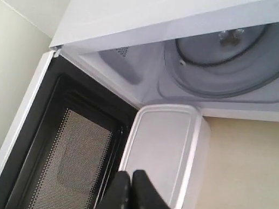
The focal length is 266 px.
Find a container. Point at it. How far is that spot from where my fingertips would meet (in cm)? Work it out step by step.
Where the fingertips would meet: pixel (130, 189), depth ~ 12.0 cm
Container: pixel (162, 151), depth ~ 44.1 cm
Ahead = object depth - fingertip depth = 44.1 - 12.0 = 32.1 cm
Right of the fingertips ~ 5.2 cm
Down from the fingertips ~ 2.3 cm
Straight-line distance = sqrt(ahead**2 + right**2 + down**2) = sqrt(32.1**2 + 5.2**2 + 2.3**2) = 32.6 cm
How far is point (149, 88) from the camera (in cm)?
52.7
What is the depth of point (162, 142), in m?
0.449
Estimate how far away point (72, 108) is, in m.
0.430
